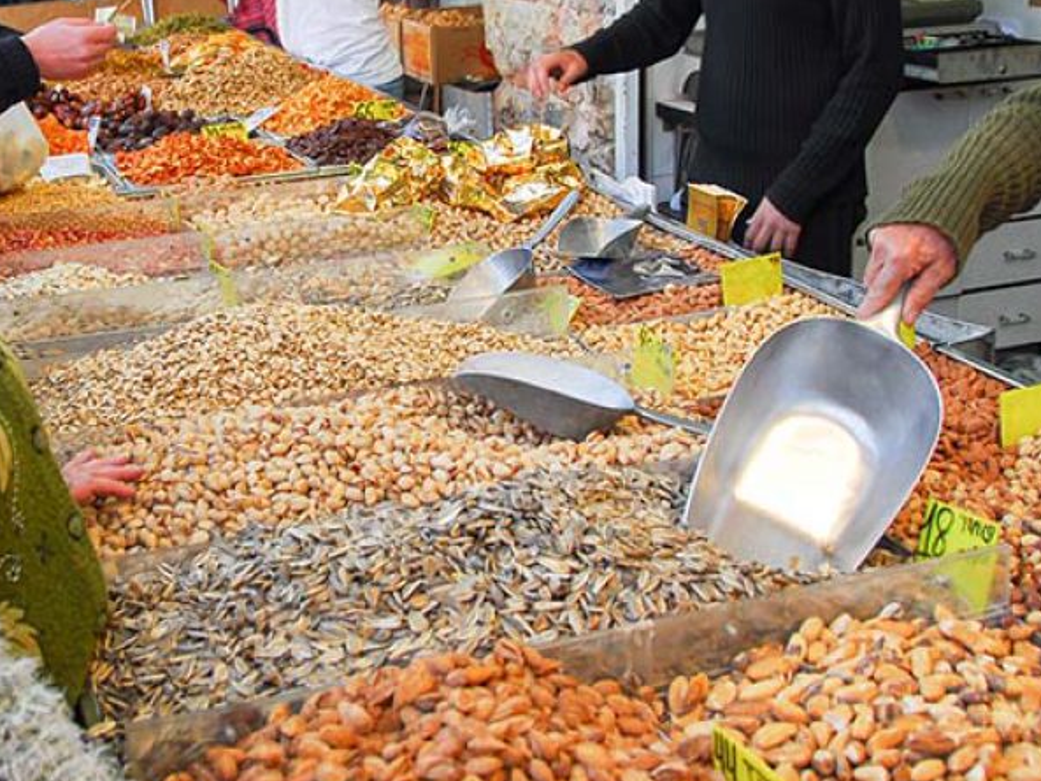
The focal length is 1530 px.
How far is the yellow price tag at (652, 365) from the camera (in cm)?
252.3
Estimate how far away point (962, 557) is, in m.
1.85
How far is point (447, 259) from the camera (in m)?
3.36
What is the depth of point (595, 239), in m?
3.35
